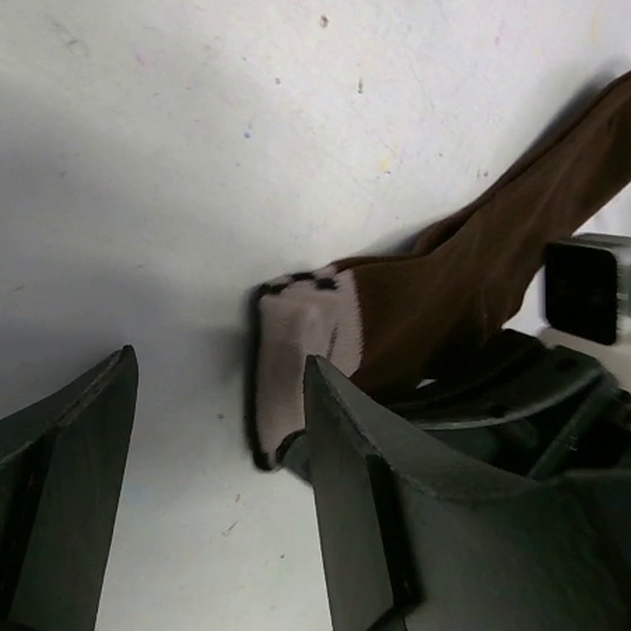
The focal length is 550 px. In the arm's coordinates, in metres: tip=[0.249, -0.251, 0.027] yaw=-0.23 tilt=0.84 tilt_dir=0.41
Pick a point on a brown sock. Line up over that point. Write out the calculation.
Brown sock: pixel (396, 319)
Going straight down, the gripper lands at: (178, 338)
Offset right in the image ~ 0.096 m
Offset up in the image ~ -0.020 m (as if seen from straight overhead; perspective puts the point's pixel above the landing spot)
Image right, in the arm's axes = (cos(yaw), sin(yaw)) = (cos(-0.23), sin(-0.23)) = (0.974, -0.228)
Image up, in the arm's axes = (-sin(yaw), cos(yaw)) = (0.228, 0.974)
Move = offset right * image right + offset up * image up = 0.096 * (0.974, -0.228) + (-0.020) * (0.228, 0.974) = (0.089, -0.041) m
Goal = tip + move = (0.249, -0.251) + (0.089, -0.041) = (0.338, -0.292) m
Length of the move = sqrt(0.089**2 + (-0.041)**2) = 0.098 m
Lined up before the move (within 0.02 m)? 0.098 >= 0.02, so no
